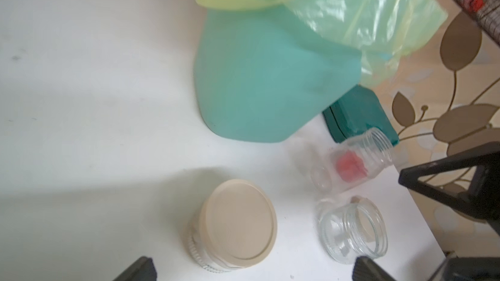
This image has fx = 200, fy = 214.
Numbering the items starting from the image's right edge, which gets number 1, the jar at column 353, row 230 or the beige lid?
the jar
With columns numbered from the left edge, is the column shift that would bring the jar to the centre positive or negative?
negative
